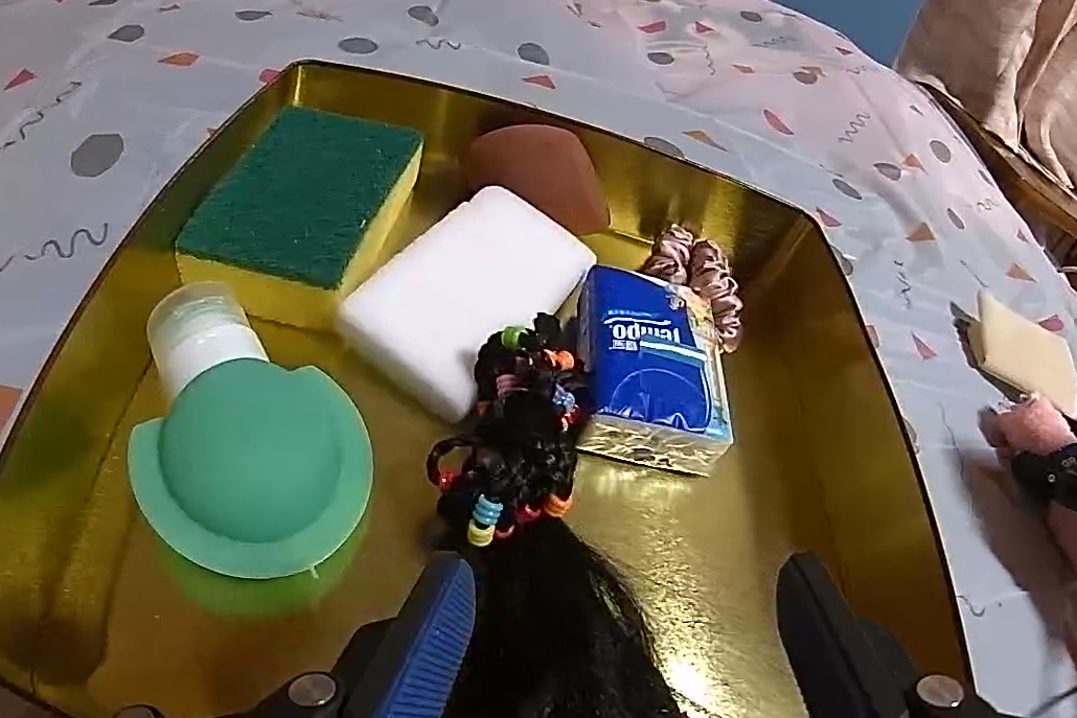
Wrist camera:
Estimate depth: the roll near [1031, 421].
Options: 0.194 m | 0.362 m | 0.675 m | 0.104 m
0.362 m
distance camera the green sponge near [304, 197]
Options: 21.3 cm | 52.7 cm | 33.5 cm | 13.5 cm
21.3 cm
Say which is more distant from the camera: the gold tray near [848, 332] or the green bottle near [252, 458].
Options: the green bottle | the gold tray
the gold tray
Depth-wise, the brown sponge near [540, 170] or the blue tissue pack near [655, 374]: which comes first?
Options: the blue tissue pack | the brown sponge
the blue tissue pack
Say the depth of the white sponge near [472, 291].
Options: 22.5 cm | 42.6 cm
22.5 cm
